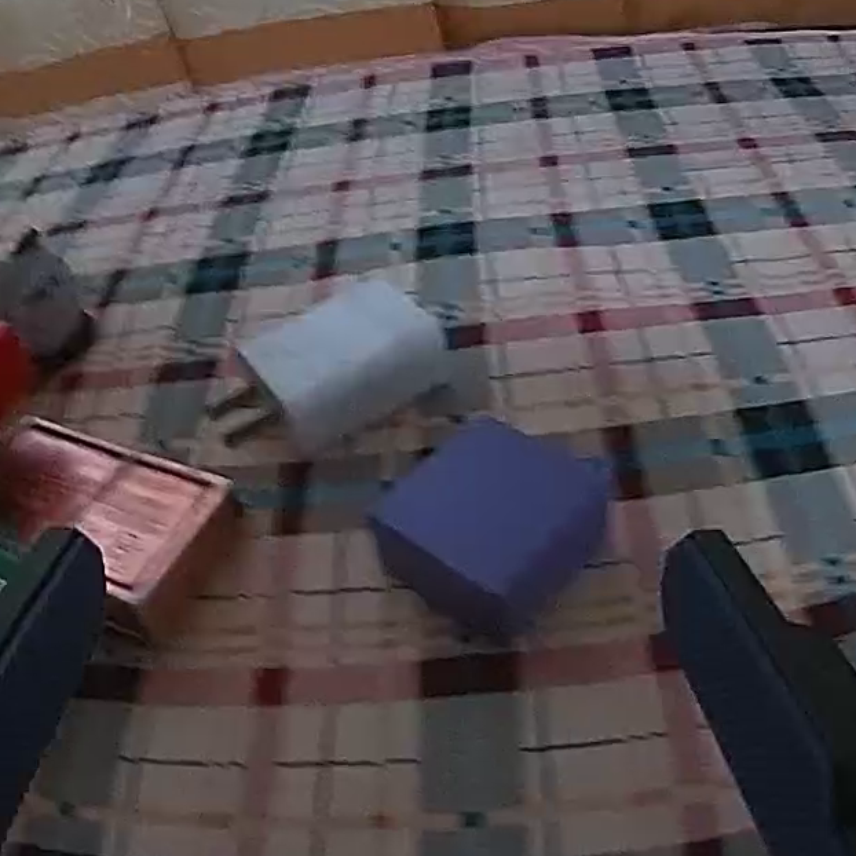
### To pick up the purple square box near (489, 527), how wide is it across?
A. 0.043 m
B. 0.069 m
A

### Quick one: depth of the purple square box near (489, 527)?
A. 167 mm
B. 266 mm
A

